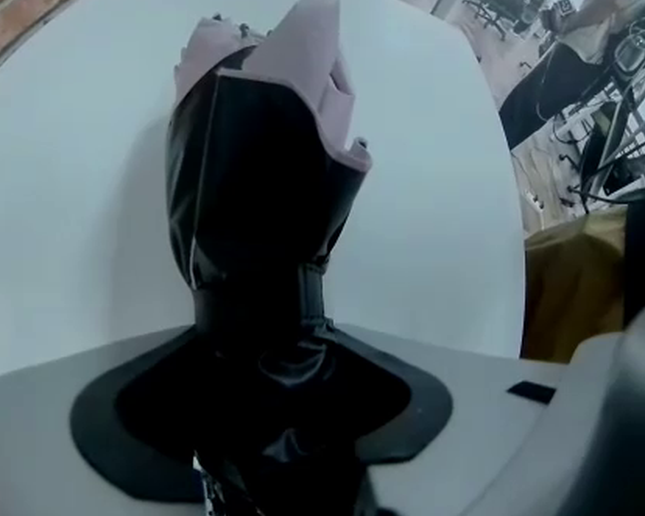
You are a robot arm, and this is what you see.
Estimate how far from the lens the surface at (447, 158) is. The range from the camera to the surface at (447, 158) is 0.194 meters.
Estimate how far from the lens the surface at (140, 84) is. The range from the camera to the surface at (140, 84) is 0.115 meters.
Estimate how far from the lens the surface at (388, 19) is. The range from the camera to the surface at (388, 19) is 0.221 meters.
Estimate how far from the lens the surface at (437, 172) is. The range from the camera to the surface at (437, 172) is 0.186 meters.
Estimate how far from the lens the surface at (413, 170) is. The range from the camera to the surface at (413, 170) is 0.178 meters.
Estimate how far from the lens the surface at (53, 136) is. The range from the camera to the surface at (53, 136) is 0.087 meters.
